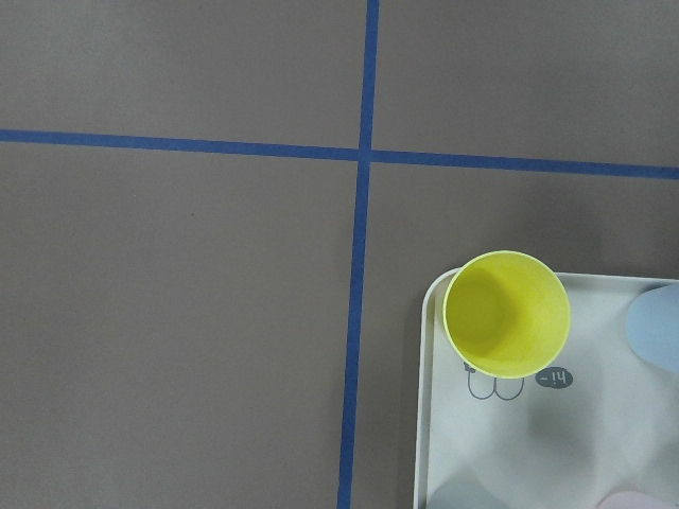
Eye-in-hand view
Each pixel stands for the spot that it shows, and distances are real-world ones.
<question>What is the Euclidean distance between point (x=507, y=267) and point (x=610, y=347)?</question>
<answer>0.119 m</answer>
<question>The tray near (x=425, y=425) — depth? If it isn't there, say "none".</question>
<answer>0.369 m</answer>
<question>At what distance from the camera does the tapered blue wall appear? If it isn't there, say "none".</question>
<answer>none</answer>
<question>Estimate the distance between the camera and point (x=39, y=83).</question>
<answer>0.394 m</answer>
